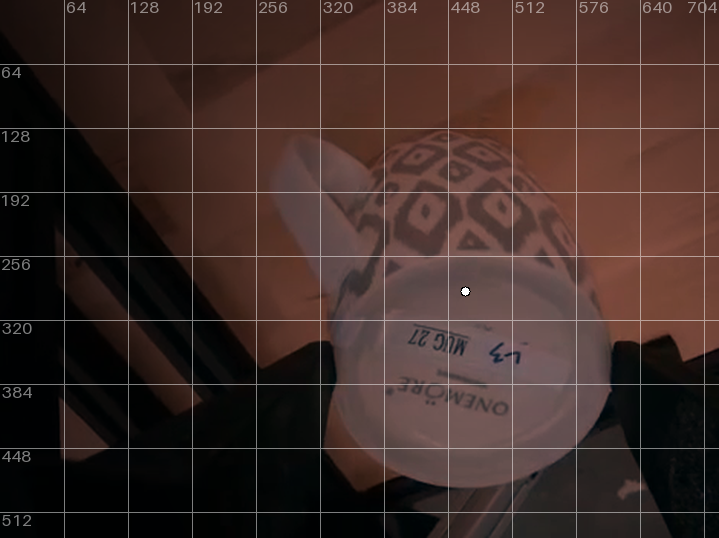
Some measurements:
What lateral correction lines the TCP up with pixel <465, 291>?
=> Left by 0.3 centimetres
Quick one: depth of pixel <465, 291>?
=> 10.1 centimetres
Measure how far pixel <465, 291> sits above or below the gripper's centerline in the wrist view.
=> Up by 1.9 centimetres
